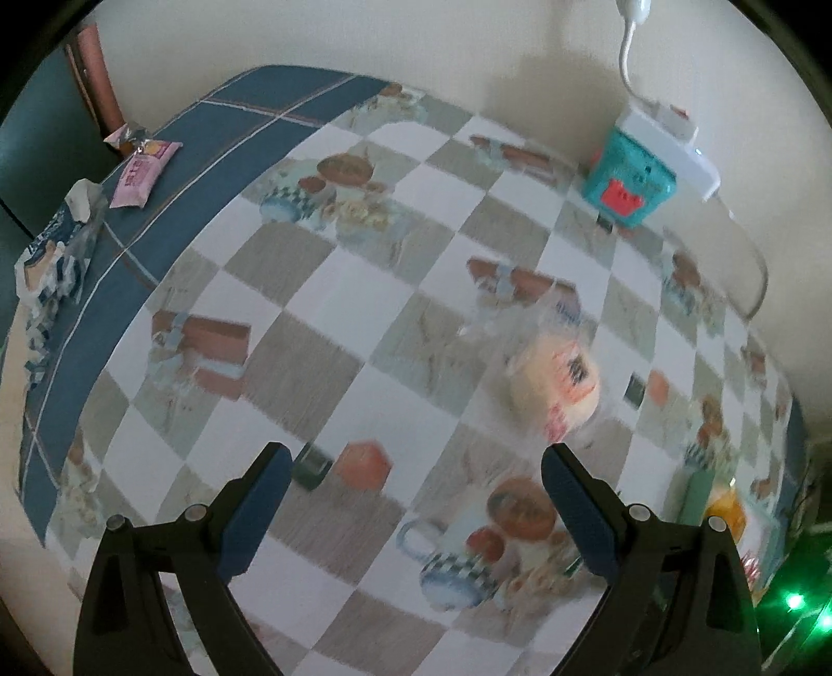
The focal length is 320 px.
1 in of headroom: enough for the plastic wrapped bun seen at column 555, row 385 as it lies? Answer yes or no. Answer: No
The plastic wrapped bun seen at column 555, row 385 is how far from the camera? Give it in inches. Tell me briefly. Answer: It's 6 in away.
